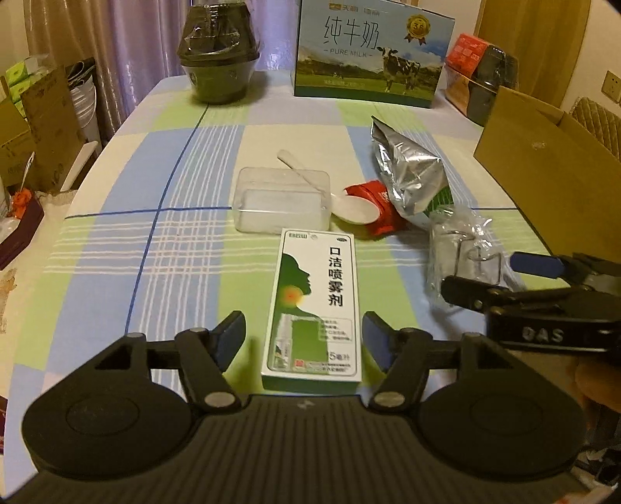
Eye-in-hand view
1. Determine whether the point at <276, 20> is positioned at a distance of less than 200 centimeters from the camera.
yep
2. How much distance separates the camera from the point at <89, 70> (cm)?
roughly 84.5 centimeters
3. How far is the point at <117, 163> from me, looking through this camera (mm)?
roughly 308 millimeters
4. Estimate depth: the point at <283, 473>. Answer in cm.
roughly 4.0 centimeters
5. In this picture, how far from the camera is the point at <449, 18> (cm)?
roughly 34.3 centimeters
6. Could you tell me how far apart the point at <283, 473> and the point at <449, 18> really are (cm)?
roughly 59.4 centimeters
